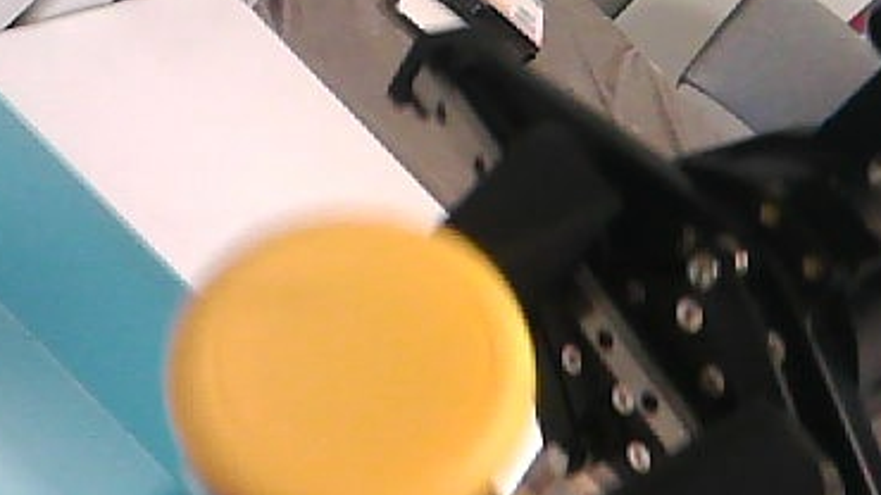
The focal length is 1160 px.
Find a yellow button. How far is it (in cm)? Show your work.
Pixel: (351, 367)
Endpoints: (170, 371), (532, 407)
Size in the image = √((532 - 170)² + (407 - 371)²) = 364 px
Real size ≈ 5.2 cm
Distance = focal length · real size / size in the image = 1160 · 5.2 / 364 = 16.6 cm
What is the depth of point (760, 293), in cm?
21.9
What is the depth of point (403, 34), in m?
1.227
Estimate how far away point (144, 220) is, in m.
0.785
